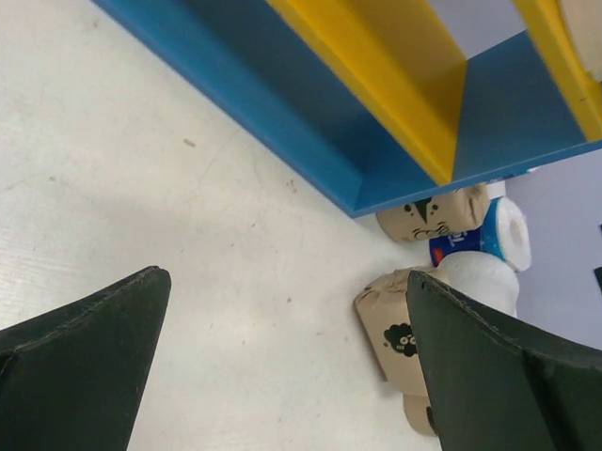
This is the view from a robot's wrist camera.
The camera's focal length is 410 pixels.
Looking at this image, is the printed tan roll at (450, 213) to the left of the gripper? No.
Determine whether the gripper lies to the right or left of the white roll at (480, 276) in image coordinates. Left.
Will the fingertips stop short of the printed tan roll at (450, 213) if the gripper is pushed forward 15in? No.
